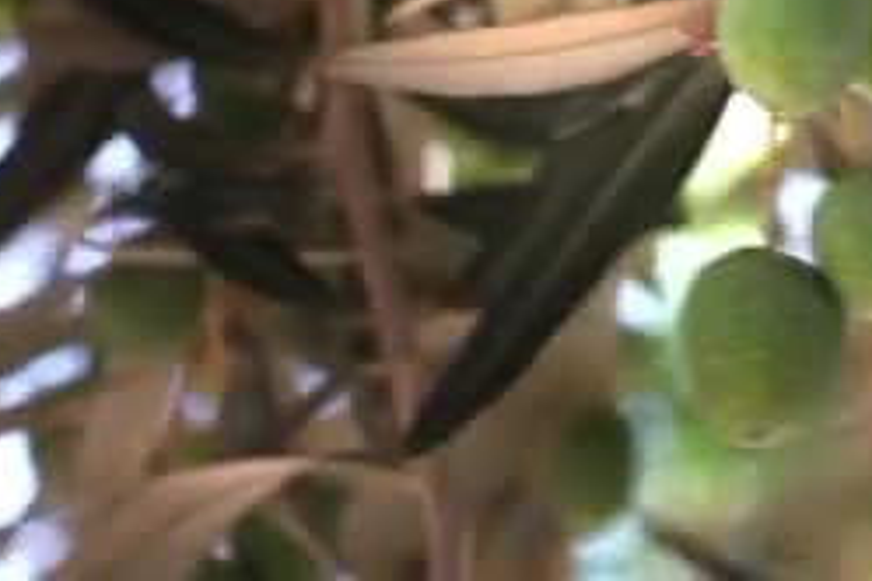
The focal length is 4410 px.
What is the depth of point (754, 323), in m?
0.44
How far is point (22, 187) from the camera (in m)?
0.51
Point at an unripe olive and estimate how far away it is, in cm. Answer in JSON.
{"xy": [793, 15], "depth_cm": 41.5}
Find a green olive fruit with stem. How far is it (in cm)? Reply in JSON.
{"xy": [758, 348], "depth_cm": 43.8}
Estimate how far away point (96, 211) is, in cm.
52.5
